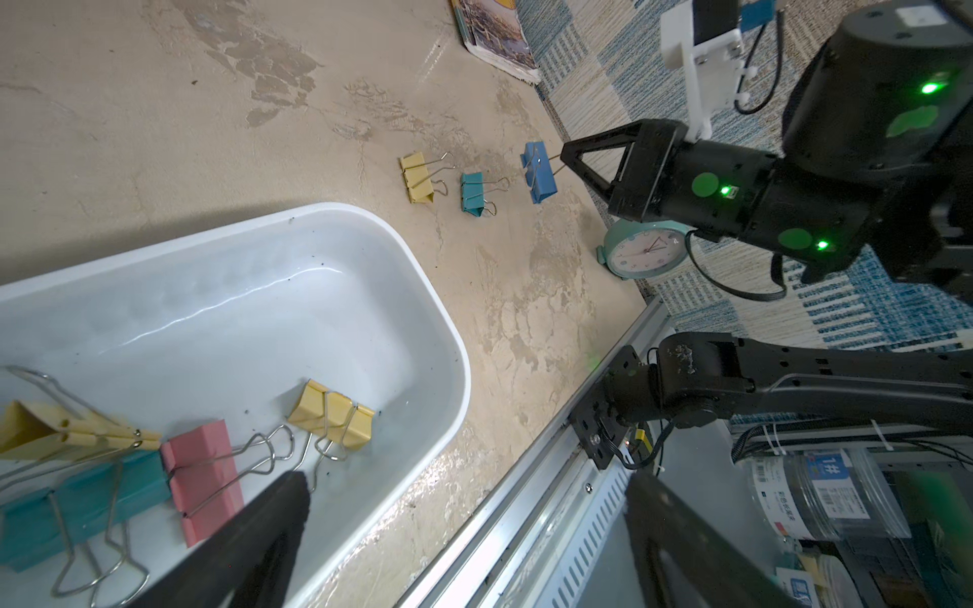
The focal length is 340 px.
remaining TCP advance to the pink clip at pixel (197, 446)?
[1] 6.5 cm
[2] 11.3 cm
[1] 6.5 cm
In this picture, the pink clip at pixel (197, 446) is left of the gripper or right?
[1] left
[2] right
[1] left
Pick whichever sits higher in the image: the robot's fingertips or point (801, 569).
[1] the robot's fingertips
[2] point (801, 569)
[1] the robot's fingertips
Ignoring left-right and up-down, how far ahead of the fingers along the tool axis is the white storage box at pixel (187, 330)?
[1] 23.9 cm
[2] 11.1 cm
[2] 11.1 cm
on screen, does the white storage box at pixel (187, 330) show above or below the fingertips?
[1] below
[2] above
[2] above
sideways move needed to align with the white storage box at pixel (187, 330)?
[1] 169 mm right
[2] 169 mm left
[2] 169 mm left
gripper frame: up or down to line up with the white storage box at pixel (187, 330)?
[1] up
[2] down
[2] down
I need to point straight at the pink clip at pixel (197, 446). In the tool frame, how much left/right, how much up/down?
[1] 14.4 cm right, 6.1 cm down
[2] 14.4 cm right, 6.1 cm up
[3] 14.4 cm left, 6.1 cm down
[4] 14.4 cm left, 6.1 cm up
[3] 14.4 cm left, 6.1 cm down
